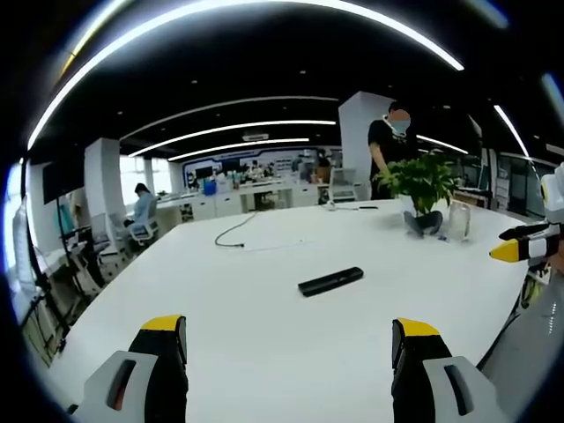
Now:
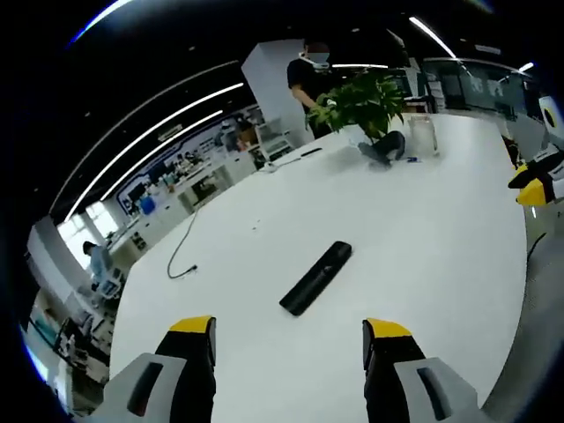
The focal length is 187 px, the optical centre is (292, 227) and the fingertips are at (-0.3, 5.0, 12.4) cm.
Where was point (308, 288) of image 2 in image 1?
[322, 284]
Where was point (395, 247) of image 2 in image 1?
[395, 284]
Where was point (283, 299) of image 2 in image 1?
[301, 283]
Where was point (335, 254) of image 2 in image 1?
[350, 273]
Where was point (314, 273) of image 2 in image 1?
[330, 278]
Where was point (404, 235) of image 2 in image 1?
[405, 281]
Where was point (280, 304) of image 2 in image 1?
[298, 285]
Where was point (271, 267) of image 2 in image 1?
[302, 266]
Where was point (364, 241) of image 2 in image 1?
[377, 274]
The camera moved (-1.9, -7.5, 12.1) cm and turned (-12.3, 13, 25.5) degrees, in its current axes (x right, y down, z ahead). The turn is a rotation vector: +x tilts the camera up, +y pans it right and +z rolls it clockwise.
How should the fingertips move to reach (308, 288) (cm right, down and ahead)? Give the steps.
In image 1: (322, 284)
Lens distortion: small
Without the rotation = (322, 284) rotated by (12.3, -13, -25.5) degrees = (292, 234)
Shift in y = 234 − 288 = -54 px
Pixels from centre = 234 − 227 = 7 px
Depth = (focal length × move down − pixels from centre × move ahead) ÷ shift = (187 × (-7.5) − 7 × 12.1) ÷ (-54) = (-1402.5 − 84.7) ÷ (-54) = -1487.2 ÷ (-54) = 27.5 cm
Right of the camera ≈ 2.5 cm
Down from the camera ≈ 9.4 cm
From the fingertips = (right, down, depth) − fingertips = (2.5, 9.4, 27.5) − (-0.3, 5.0, 12.4) = (2.8, 4.4, 15.1) cm
Would the fingertips close on that exact spot? no
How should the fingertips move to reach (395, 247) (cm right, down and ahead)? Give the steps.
In image 1: (395, 284)
Lens distortion: too large to triangulate
Depth ≈ 27.6 cm
Right of the camera ≈ 17.2 cm
Down from the camera ≈ 3.3 cm
From the fingertips = (right, down, depth) − fingertips = (17.2, 3.3, 27.6) − (-0.3, 5.0, 12.4) = (17.5, -1.7, 15.2) cm
Would the fingertips close on that exact spot? no
